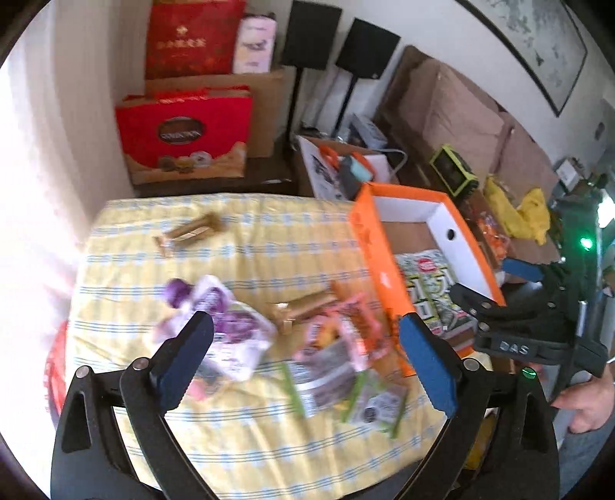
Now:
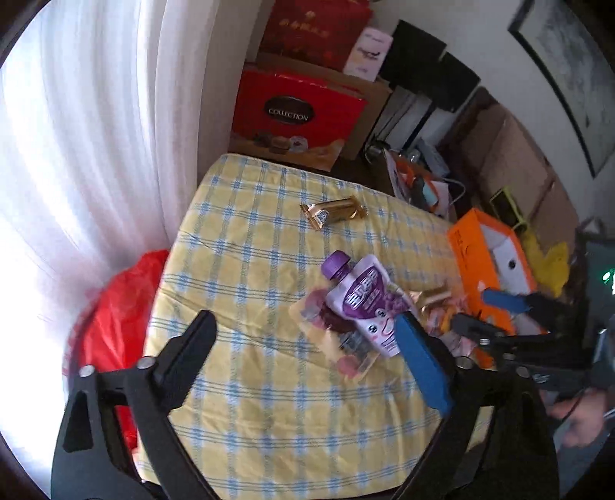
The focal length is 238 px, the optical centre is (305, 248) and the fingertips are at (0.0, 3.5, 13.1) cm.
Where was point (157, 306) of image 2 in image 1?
[67, 347]
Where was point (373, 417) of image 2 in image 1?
[232, 440]
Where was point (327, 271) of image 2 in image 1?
[168, 300]
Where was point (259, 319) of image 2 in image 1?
[124, 350]
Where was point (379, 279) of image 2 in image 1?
[220, 300]
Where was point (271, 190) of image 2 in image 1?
[137, 227]
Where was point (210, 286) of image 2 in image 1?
[94, 326]
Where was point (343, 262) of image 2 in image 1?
[180, 289]
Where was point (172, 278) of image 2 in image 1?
[72, 324]
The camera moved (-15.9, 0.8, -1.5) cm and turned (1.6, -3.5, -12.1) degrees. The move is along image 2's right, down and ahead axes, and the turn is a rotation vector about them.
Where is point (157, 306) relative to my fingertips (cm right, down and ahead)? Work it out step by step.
Same point in image 1: (67, 347)
Lens distortion: too large to triangulate
Estimated depth ~ 18.5 cm
Right of the camera ~ -13.8 cm
Down from the camera ~ 5.4 cm
From the fingertips = (right, down, depth) - fingertips = (-13.8, 5.4, 18.5) - (0.0, 3.5, 13.1) = (-13.8, 1.9, 5.4) cm
Between the fingers? no
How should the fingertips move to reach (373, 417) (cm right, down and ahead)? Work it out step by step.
Same point in image 1: (232, 440)
Lens distortion: too large to triangulate
Estimated depth ~ 17.7 cm
Right of the camera ~ 6.4 cm
Down from the camera ~ 16.0 cm
From the fingertips = (right, down, depth) - fingertips = (6.4, 16.0, 17.7) - (0.0, 3.5, 13.1) = (6.4, 12.5, 4.6) cm
Between the fingers? no
